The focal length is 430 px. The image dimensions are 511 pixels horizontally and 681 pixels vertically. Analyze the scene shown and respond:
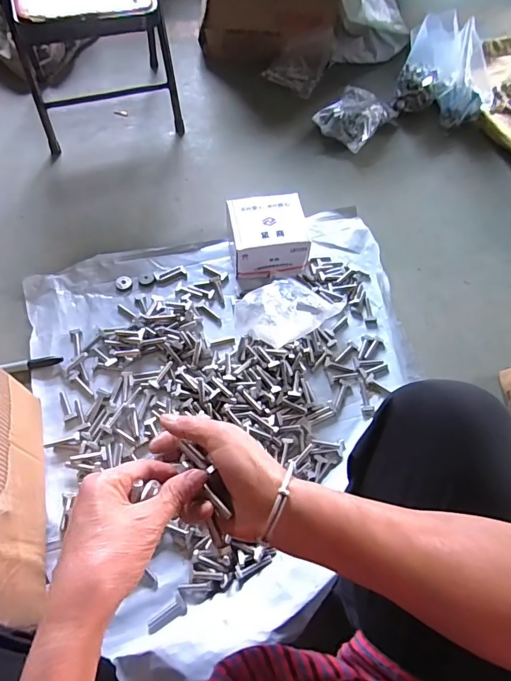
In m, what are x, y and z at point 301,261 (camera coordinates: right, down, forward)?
(0.091, -0.158, 0.853)

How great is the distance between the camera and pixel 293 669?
12.57 inches

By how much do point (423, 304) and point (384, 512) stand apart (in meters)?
0.622

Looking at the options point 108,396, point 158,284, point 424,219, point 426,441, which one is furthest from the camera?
point 424,219

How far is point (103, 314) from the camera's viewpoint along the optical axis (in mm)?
808

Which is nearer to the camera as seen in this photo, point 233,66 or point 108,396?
point 108,396

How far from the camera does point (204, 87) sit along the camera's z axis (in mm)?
1185

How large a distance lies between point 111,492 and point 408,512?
0.200 m

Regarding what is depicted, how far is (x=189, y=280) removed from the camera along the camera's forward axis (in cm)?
85.4

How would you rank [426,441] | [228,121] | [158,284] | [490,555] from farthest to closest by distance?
[228,121], [158,284], [426,441], [490,555]

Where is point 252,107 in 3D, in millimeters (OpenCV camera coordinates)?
(-7, -627, 1145)

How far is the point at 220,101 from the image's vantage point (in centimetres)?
115.0

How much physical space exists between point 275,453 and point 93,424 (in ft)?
0.987

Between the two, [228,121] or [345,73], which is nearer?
[228,121]

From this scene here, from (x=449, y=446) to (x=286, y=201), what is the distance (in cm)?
62.4

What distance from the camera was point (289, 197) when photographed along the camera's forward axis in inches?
33.46

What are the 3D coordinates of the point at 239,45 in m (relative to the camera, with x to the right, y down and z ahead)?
(-0.042, -0.802, 1.158)

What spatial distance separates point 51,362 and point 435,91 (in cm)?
109.9

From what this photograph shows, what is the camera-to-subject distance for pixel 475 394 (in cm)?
35.0

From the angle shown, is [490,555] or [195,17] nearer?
[490,555]

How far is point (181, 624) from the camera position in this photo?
56.9cm

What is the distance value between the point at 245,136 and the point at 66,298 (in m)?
0.603

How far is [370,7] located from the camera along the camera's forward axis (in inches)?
40.75
